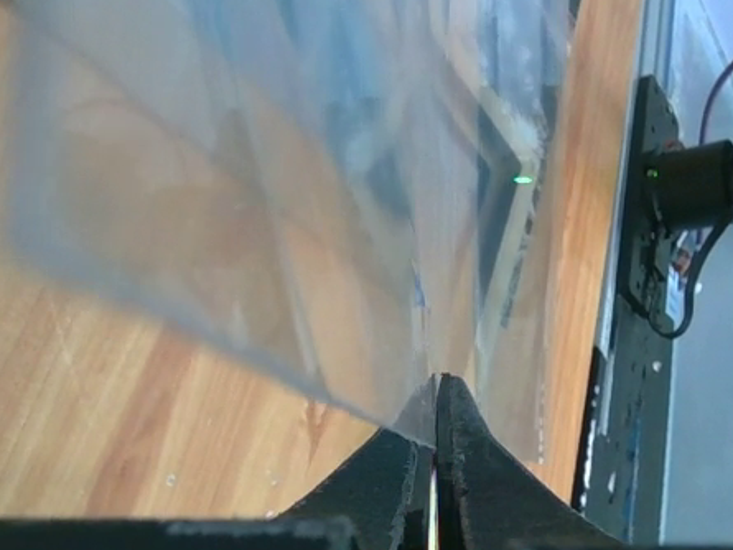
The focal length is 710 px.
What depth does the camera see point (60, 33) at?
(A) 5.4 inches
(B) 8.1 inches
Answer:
(B)
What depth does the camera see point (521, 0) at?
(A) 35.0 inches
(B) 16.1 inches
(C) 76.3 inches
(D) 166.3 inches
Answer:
(B)
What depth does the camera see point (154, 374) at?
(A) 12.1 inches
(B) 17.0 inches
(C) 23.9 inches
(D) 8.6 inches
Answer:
(D)
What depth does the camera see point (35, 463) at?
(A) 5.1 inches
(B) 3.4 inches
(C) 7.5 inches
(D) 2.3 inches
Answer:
(C)
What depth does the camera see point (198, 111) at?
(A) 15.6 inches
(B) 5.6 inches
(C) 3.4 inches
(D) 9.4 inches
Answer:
(D)
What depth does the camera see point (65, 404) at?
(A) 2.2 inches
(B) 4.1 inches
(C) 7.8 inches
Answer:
(C)
